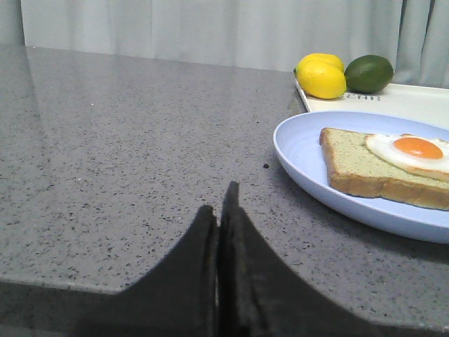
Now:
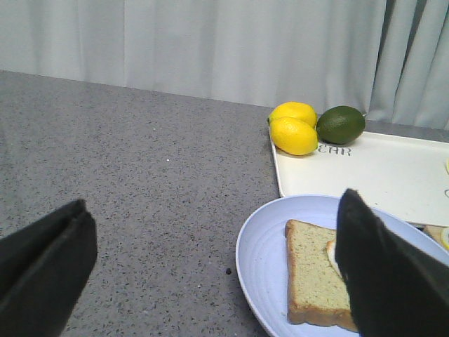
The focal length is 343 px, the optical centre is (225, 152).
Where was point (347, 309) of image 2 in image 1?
[391, 177]
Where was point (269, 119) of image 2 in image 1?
[295, 70]
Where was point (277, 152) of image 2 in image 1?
[305, 95]
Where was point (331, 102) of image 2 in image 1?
hidden
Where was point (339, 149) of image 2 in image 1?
[368, 96]
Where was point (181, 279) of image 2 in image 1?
[220, 169]
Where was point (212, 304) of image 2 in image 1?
[252, 184]
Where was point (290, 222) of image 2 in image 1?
[325, 129]
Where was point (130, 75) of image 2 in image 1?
[157, 46]
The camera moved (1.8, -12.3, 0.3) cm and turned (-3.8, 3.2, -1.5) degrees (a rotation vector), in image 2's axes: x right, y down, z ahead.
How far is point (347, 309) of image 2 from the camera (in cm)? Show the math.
In image 1: (391, 177)
Lens distortion: small
Without the rotation = (391, 177) rotated by (3.8, -3.2, 1.5) degrees = (367, 158)
Disparity in y = 158 - 309 = -151 px
Pixels from centre = 158 - 152 = 6 px
Depth = (focal length × move down - pixels from centre × move ahead) / disparity = (343 × (-12.3) - 6 × 0.3) / (-151) = (-4218.9 - 1.8) / (-151) = -4220.7 / (-151) = 28.0 cm
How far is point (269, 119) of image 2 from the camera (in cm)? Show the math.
In image 1: (295, 70)
Lens distortion: small
Without the rotation = (295, 70) rotated by (3.8, -3.2, 1.5) degrees = (279, 48)
Disparity in y = 48 - 119 = -71 px
Pixels from centre = 48 - 152 = -104 px
Depth = (focal length × move down - pixels from centre × move ahead) / disparity = (343 × (-12.3) - (-104) × 0.3) / (-71) = (-4218.9 - (-31.2)) / (-71) = -4187.7 / (-71) = 59.0 cm
